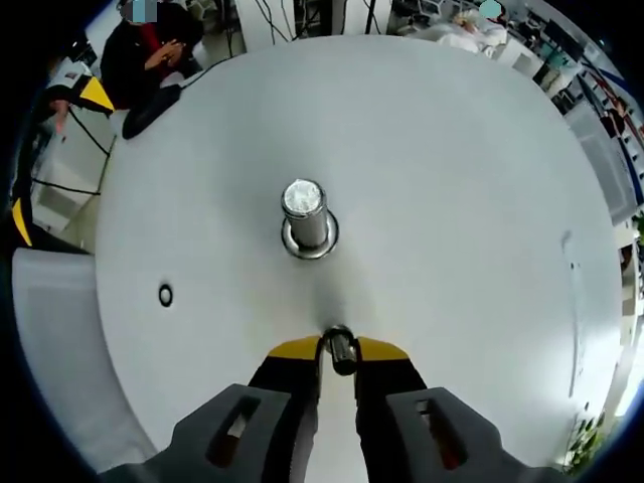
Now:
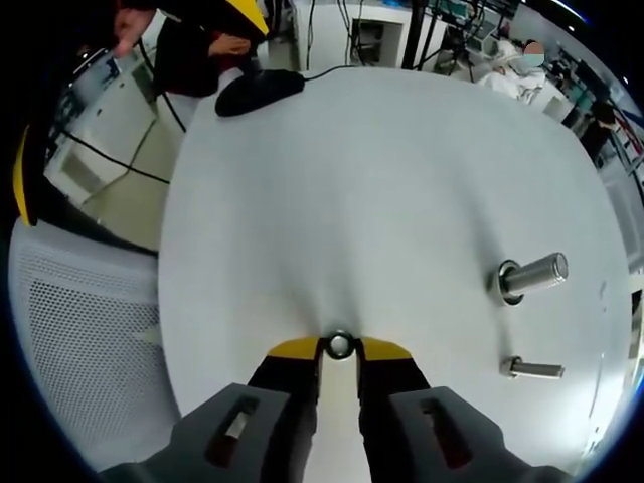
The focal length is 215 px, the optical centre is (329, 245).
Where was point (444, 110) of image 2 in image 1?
[301, 70]
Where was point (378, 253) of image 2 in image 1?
[189, 222]
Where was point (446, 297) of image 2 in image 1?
[239, 253]
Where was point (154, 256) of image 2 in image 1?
[92, 256]
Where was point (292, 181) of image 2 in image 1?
[152, 182]
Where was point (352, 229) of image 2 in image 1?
[176, 208]
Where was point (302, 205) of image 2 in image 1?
[153, 198]
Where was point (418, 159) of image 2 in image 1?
[241, 131]
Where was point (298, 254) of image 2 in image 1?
[148, 233]
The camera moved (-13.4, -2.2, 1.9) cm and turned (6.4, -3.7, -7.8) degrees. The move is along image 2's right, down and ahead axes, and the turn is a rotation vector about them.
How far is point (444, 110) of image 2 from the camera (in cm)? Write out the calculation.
Same point in image 1: (301, 70)
Lens distortion: too large to triangulate
Depth ≈ 19.6 cm
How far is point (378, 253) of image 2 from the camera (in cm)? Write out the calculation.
Same point in image 1: (189, 222)
Lens distortion: too large to triangulate
Depth ≈ 13.8 cm
